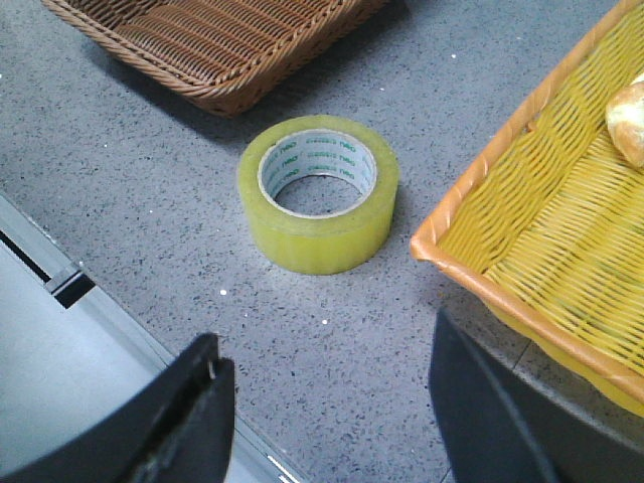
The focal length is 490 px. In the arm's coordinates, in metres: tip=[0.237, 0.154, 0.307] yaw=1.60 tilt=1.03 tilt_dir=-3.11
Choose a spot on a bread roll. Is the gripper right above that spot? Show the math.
Bread roll: at (625, 110)
Going straight down, the gripper lands: below the picture
Offset right in the picture ≈ 0.221 m
Offset up in the picture ≈ 0.253 m
Picture right, in the arm's axes = (cos(yaw), sin(yaw)) = (cos(1.60), sin(1.60)) = (-0.029, 1.000)
Picture up, in the arm's axes = (-sin(yaw), cos(yaw)) = (-1.000, -0.029)
Move = offset right × picture right + offset up × picture up = 0.221 × (-0.029, 1.000) + 0.253 × (-1.000, -0.029) = (-0.259, 0.214) m
Goal = tip + move = (0.237, 0.154) + (-0.259, 0.214) = (-0.022, 0.368) m
Distance to move = √((-0.259)² + 0.214²) = 0.336 m
Lined up (within 0.02 m)? 0.336 ≥ 0.02, so no
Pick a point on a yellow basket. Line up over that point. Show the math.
Yellow basket: at (537, 230)
Going straight down, the gripper lands: below the picture
Offset right in the picture ≈ 0.146 m
Offset up in the picture ≈ 0.169 m
Picture right, in the arm's axes = (cos(yaw), sin(yaw)) = (cos(1.60), sin(1.60)) = (-0.029, 1.000)
Picture up, in the arm's axes = (-sin(yaw), cos(yaw)) = (-1.000, -0.029)
Move = offset right × picture right + offset up × picture up = 0.146 × (-0.029, 1.000) + 0.169 × (-1.000, -0.029) = (-0.173, 0.141) m
Goal = tip + move = (0.237, 0.154) + (-0.173, 0.141) = (0.064, 0.295) m
Distance to move = √((-0.173)² + 0.141²) = 0.223 m
Lined up to begin with (within 0.02 m)? 0.223 ≥ 0.02, so no
